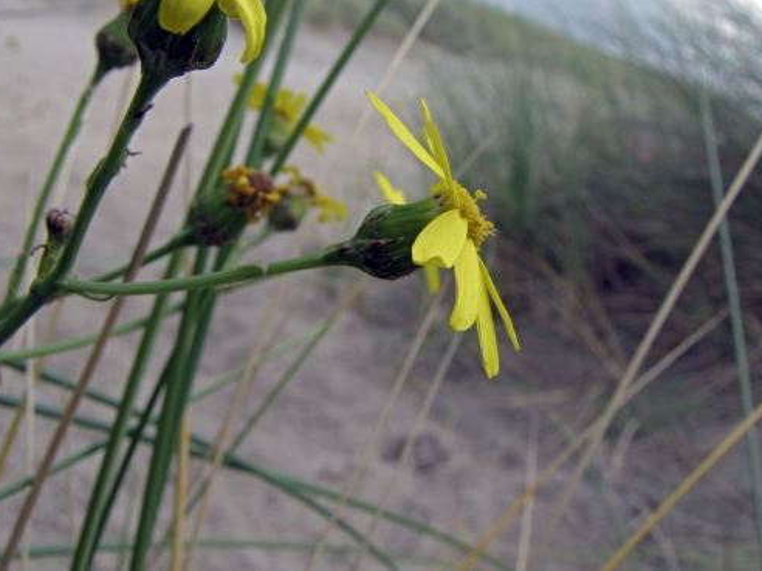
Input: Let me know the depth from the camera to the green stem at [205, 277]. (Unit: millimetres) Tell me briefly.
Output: About 89 mm from the camera.
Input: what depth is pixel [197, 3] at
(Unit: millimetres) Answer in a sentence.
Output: That's 85 mm.
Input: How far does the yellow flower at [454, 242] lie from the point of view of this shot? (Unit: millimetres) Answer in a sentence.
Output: That's 98 mm.
